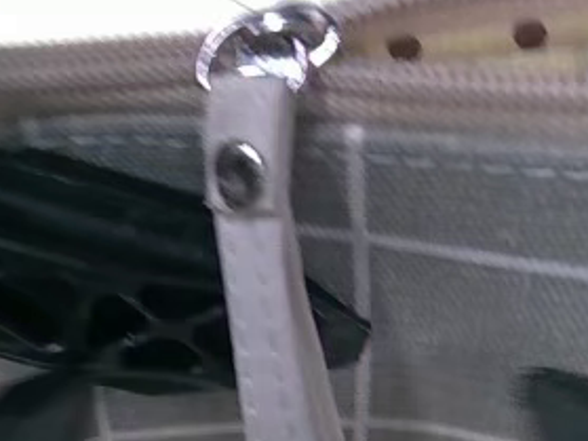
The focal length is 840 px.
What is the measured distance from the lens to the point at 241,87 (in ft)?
0.31

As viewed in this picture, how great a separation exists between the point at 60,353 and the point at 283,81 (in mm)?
42

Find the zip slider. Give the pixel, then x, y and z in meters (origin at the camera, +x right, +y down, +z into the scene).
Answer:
(268,43), at (-0.003, -0.020, 0.099)

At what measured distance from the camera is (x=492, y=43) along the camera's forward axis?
0.11m

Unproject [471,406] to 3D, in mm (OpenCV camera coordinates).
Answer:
(28, 29, 131)

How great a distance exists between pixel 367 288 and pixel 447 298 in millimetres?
11

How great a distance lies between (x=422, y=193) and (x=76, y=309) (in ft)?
0.15

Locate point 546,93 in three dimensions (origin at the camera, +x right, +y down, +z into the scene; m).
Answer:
(0.029, -0.014, 0.101)

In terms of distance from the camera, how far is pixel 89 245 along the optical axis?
0.311 feet

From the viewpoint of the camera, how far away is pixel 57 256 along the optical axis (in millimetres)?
95

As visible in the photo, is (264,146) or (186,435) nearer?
(264,146)

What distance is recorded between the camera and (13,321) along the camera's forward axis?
0.10 meters

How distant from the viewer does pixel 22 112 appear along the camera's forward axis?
10.4 centimetres

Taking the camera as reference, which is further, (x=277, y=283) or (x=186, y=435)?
(x=186, y=435)

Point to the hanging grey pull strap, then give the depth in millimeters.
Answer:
(279, 385), 97 millimeters

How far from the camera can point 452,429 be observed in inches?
5.27

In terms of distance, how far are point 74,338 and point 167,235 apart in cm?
1.8

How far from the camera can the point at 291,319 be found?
9.5 cm
